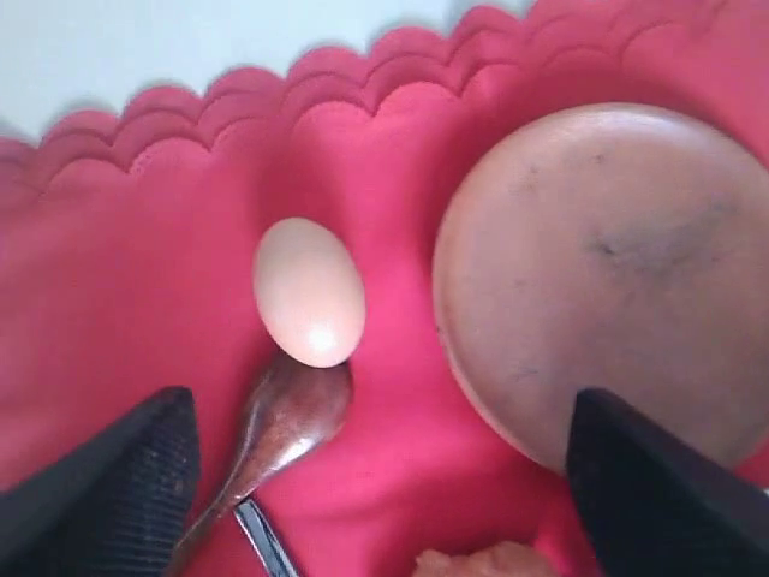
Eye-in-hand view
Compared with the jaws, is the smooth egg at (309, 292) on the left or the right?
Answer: left
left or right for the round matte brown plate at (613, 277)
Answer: right
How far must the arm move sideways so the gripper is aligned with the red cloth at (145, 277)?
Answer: left: 0.100 m
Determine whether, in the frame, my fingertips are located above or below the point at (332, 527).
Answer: above
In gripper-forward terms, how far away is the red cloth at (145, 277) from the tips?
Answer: 0.136 m
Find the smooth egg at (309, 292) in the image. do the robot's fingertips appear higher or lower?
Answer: lower
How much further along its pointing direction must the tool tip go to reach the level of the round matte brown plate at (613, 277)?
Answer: 0.123 m
